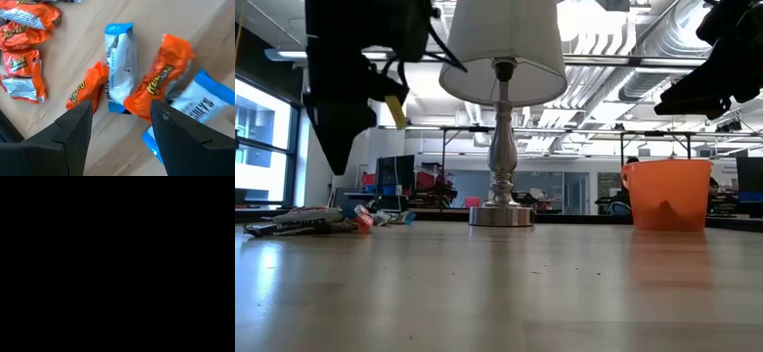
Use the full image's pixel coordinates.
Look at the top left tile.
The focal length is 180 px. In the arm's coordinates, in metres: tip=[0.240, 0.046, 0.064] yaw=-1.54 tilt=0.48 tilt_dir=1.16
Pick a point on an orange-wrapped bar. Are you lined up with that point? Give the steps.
Orange-wrapped bar: pixel (156, 81)
Going straight down, the gripper lands at: (145, 89)
Offset right in the picture ≈ 0.009 m
Offset up in the picture ≈ 0.008 m
Picture right, in the arm's axes = (cos(yaw), sin(yaw)) = (cos(-1.54), sin(-1.54)) = (0.031, -1.000)
Picture up, in the arm's axes = (-sin(yaw), cos(yaw)) = (1.000, 0.031)
Move = offset right × picture right + offset up × picture up = 0.009 × (0.031, -1.000) + 0.008 × (1.000, 0.031) = (0.008, -0.009) m
Target = tip + move = (0.240, 0.046) + (0.008, -0.009) = (0.248, 0.037) m
Distance to move = √(0.008² + (-0.009)²) = 0.012 m
Lined up (within 0.02 m)? 0.012 < 0.02, so yes
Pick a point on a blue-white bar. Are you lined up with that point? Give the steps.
Blue-white bar: pixel (119, 64)
Going straight down, the gripper lands at: (145, 89)
Offset right in the picture ≈ -0.025 m
Offset up in the picture ≈ 0.021 m
Picture right, in the arm's axes = (cos(yaw), sin(yaw)) = (cos(-1.54), sin(-1.54)) = (0.031, -1.000)
Picture up, in the arm's axes = (-sin(yaw), cos(yaw)) = (1.000, 0.031)
Move = offset right × picture right + offset up × picture up = -0.025 × (0.031, -1.000) + 0.021 × (1.000, 0.031) = (0.020, 0.026) m
Target = tip + move = (0.240, 0.046) + (0.020, 0.026) = (0.260, 0.072) m
Distance to move = √(0.020² + 0.026²) = 0.033 m
Lined up (within 0.02 m)? 0.033 ≥ 0.02, so no
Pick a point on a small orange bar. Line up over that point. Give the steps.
Small orange bar: pixel (86, 87)
Going straight down, the gripper lands at: (145, 89)
Offset right in the picture ≈ -0.056 m
Offset up in the picture ≈ -0.001 m
Picture right, in the arm's axes = (cos(yaw), sin(yaw)) = (cos(-1.54), sin(-1.54)) = (0.031, -1.000)
Picture up, in the arm's axes = (-sin(yaw), cos(yaw)) = (1.000, 0.031)
Move = offset right × picture right + offset up × picture up = -0.056 × (0.031, -1.000) + (-0.001) × (1.000, 0.031) = (-0.003, 0.056) m
Target = tip + move = (0.240, 0.046) + (-0.003, 0.056) = (0.237, 0.102) m
Distance to move = √((-0.003)² + 0.056²) = 0.056 m
Already lined up (within 0.02 m)? 0.056 ≥ 0.02, so no
